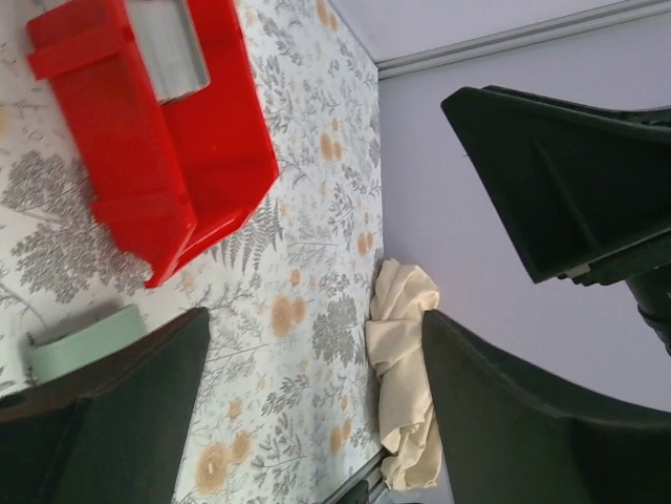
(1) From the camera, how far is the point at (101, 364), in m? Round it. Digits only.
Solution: 0.09
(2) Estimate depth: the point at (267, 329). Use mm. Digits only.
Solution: 474
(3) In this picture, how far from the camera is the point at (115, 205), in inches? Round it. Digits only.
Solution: 11
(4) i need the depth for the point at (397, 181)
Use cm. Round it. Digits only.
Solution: 91
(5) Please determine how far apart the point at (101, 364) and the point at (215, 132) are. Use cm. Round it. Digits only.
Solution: 29
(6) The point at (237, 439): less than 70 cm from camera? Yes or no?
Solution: Yes.
